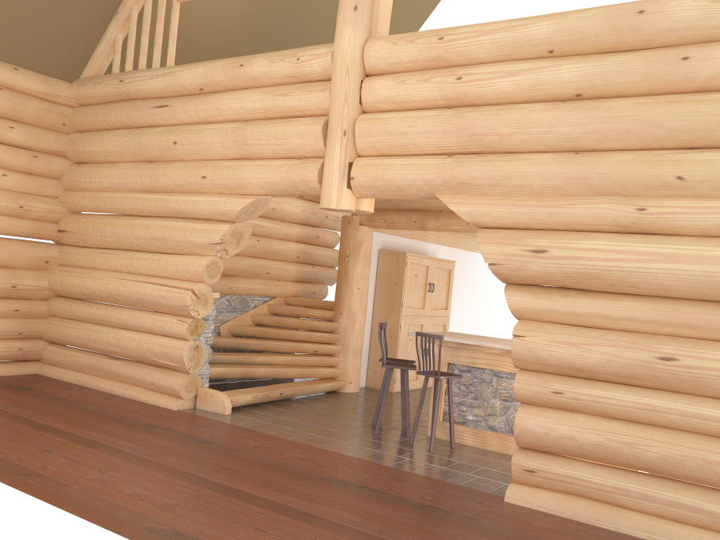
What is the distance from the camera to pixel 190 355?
889cm

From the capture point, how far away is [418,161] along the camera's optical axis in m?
7.13

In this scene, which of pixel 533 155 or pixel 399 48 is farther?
pixel 399 48

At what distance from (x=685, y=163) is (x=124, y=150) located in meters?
7.32

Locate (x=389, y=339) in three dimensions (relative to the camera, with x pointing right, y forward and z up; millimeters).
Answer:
(505, 12055, -1199)

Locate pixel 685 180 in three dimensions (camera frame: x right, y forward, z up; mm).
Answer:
(2638, 5628, 724)

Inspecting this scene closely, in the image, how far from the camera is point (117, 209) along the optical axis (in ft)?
32.7

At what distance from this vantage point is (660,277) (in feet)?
18.5

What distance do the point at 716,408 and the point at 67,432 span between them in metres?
6.13

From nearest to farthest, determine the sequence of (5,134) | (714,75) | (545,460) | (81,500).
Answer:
(81,500)
(714,75)
(545,460)
(5,134)

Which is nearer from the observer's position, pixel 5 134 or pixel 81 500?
pixel 81 500

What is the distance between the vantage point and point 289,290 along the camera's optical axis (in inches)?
482

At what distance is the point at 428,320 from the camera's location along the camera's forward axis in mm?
12733

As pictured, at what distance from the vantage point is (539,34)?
6476 millimetres

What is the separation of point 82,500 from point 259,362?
5.42 metres

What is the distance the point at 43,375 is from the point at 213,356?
102 inches

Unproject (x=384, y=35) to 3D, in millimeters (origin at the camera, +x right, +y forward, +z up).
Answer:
(267, 7640, 2537)

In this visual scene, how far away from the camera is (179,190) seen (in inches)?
365

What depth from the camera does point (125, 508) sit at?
5195 millimetres

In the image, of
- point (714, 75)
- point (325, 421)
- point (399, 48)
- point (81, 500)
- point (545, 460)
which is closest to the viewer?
point (81, 500)

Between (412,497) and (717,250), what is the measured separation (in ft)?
10.6

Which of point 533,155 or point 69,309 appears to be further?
point 69,309

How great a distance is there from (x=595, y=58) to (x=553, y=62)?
0.39m
